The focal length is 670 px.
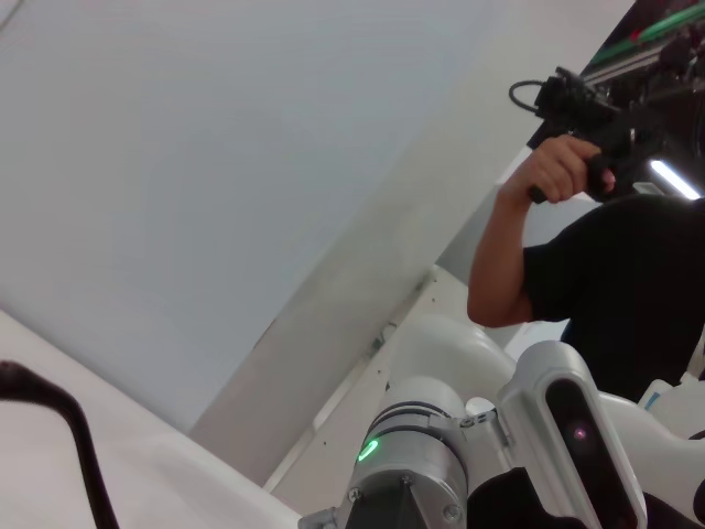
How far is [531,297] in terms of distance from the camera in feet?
3.148

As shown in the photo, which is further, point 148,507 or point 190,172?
point 190,172

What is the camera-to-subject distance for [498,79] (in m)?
1.381

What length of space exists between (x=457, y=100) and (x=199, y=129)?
2.682 feet

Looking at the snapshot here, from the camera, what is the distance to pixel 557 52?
4.631 feet

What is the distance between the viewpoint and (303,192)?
67.5 centimetres

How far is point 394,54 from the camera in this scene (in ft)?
2.190

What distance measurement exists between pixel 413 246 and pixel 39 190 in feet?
2.893

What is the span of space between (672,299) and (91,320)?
0.679 meters

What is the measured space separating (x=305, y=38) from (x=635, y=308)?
53.0 cm

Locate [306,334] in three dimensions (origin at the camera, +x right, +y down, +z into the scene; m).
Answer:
(-0.079, 0.139, 1.383)

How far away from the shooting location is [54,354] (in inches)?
26.19

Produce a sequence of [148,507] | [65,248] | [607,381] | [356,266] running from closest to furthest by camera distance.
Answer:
[148,507]
[65,248]
[607,381]
[356,266]

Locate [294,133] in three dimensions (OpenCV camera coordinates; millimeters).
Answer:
(-50, -133, 668)

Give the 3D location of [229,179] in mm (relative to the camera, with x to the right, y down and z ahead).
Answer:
(-115, -88, 668)

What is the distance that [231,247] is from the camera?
676 mm

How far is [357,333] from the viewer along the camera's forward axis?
143.5cm

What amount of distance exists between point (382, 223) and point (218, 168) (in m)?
0.742

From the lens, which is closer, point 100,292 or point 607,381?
point 100,292

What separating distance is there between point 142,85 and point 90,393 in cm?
30.1

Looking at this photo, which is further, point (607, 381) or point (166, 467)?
point (607, 381)

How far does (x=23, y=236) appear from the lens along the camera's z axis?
65.8 cm

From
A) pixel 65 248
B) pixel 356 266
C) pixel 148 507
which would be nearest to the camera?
pixel 148 507
